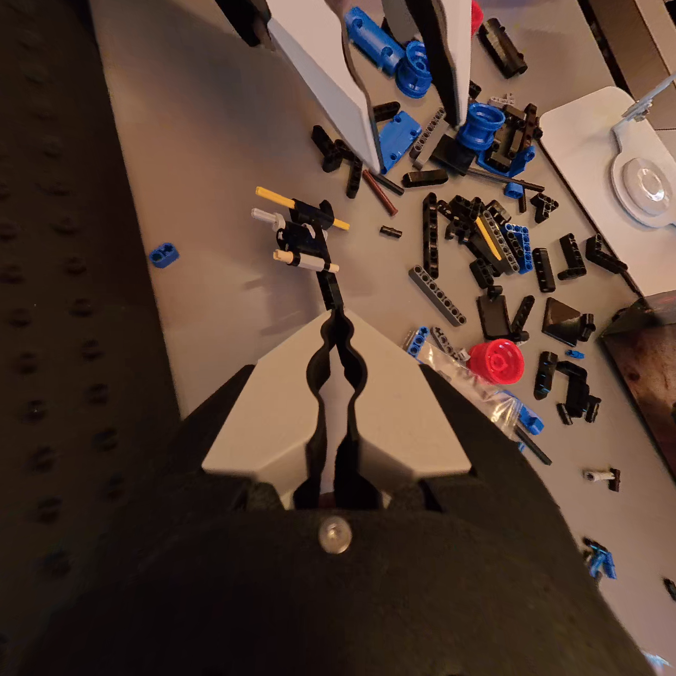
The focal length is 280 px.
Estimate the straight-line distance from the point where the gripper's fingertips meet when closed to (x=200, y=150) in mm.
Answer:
147

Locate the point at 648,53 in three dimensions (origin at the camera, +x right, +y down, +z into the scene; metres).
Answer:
(0.384, -0.353, 0.352)

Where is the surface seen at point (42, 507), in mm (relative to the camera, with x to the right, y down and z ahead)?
(-124, 71, 119)

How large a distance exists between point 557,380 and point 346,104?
23.8 cm

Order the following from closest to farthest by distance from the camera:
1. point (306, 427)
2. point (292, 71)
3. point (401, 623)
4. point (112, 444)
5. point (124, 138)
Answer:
point (401, 623) → point (306, 427) → point (112, 444) → point (124, 138) → point (292, 71)

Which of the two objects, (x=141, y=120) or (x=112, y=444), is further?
(x=141, y=120)

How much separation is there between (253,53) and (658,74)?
1.610 feet

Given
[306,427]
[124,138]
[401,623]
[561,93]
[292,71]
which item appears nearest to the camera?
[401,623]

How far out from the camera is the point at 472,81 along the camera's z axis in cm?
26.5

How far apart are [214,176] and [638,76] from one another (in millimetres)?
507

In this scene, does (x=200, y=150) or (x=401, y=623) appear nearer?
(x=401, y=623)

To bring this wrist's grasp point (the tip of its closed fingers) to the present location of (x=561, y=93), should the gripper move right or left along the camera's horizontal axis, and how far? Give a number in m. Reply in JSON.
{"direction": "right", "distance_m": 0.232}

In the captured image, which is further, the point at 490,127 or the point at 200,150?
the point at 490,127

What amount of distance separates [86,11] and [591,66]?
1.553ft

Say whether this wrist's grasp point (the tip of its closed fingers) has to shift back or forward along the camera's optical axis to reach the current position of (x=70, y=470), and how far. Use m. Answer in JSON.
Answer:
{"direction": "back", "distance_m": 0.028}

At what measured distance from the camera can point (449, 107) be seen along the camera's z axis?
0.408ft

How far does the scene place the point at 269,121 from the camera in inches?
8.05

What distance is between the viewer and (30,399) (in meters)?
0.12

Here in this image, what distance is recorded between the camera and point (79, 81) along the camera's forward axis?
0.529 feet

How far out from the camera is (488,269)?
220 millimetres

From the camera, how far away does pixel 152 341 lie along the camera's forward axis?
15.1 cm

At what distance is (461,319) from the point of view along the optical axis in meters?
0.21

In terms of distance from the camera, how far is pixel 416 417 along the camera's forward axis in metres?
0.08

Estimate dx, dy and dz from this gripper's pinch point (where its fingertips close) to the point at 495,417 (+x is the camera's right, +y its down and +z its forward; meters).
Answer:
(0.105, 0.068, 0.038)

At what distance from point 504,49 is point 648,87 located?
222 mm

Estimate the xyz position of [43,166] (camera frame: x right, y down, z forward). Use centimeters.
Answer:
(-15.0, -8.7, 14.4)

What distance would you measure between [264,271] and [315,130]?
0.367ft
